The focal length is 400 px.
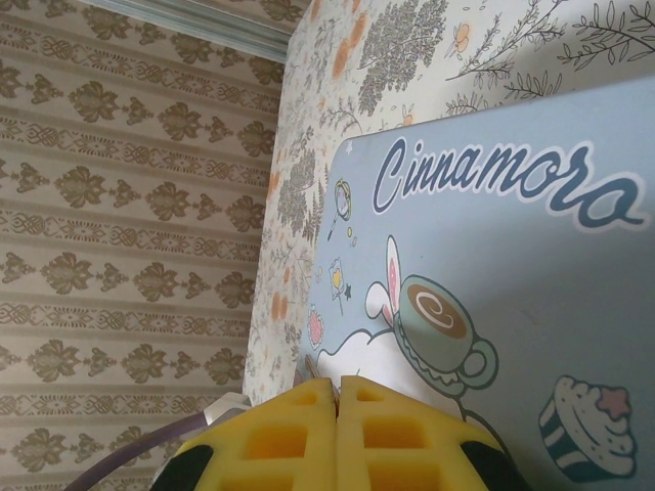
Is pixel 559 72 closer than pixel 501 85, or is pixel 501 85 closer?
pixel 559 72

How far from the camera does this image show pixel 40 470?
628 millimetres

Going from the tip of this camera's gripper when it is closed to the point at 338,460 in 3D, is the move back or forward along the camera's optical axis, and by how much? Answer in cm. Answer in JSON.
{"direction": "back", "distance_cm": 3.4}

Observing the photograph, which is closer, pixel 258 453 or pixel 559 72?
pixel 258 453

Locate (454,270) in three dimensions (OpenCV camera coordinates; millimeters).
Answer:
(27, 6, 88)

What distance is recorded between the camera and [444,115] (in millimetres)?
230

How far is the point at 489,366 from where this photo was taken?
0.243 feet

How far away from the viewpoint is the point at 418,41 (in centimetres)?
26.9

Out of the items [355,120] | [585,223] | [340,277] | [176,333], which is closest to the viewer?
[585,223]

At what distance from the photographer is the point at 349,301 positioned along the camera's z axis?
13.5cm

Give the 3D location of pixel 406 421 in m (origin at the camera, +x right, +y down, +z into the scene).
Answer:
(0.014, 0.032, 0.071)

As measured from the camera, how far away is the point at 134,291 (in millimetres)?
674

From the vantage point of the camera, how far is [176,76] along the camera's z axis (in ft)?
2.277

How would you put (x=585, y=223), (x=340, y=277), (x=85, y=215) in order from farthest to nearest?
(x=85, y=215) → (x=340, y=277) → (x=585, y=223)

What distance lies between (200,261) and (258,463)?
69.0cm

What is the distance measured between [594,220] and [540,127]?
0.022 m

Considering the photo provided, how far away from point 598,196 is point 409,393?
6.0cm

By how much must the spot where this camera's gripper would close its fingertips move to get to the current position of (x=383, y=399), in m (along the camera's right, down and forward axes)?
(0.009, -0.005, -0.015)

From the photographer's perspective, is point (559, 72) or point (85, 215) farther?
point (85, 215)

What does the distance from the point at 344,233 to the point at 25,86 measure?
714mm

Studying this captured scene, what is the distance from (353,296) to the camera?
13.2cm

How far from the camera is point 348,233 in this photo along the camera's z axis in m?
0.144

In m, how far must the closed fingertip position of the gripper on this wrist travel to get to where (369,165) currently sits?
0.077

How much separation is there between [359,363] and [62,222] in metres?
0.679

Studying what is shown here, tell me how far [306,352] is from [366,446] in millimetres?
98

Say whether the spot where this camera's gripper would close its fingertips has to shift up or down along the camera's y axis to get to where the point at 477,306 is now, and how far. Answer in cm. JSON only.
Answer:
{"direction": "up", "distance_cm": 2.3}

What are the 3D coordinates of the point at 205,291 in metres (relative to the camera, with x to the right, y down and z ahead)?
(-0.224, 0.082, 0.715)
